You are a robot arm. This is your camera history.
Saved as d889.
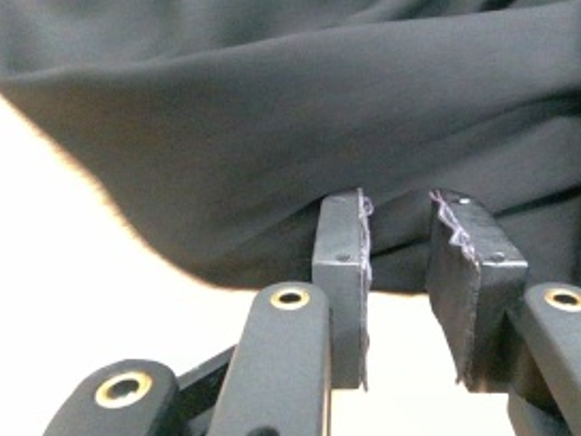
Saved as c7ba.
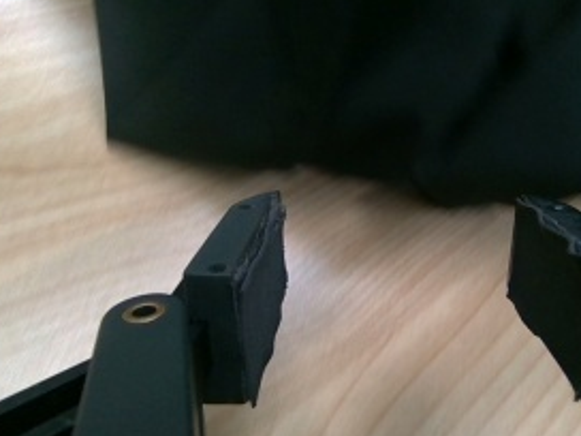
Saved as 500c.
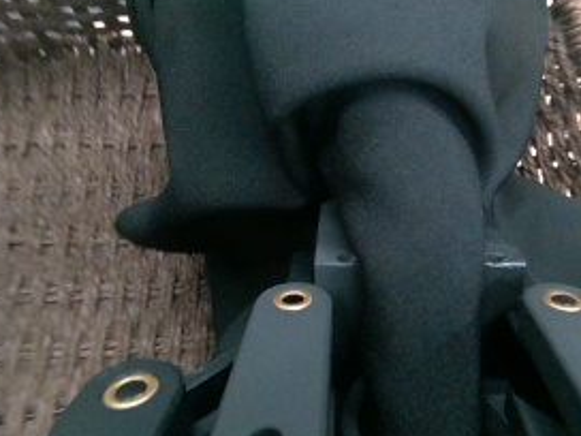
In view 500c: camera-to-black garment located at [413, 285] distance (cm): 7.3
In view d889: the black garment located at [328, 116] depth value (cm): 10.6
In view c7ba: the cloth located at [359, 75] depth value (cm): 13.5
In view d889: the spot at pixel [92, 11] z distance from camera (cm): 12.6
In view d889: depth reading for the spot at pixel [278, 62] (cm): 10.3
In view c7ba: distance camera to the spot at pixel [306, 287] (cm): 13.4
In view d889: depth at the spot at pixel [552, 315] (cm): 6.4
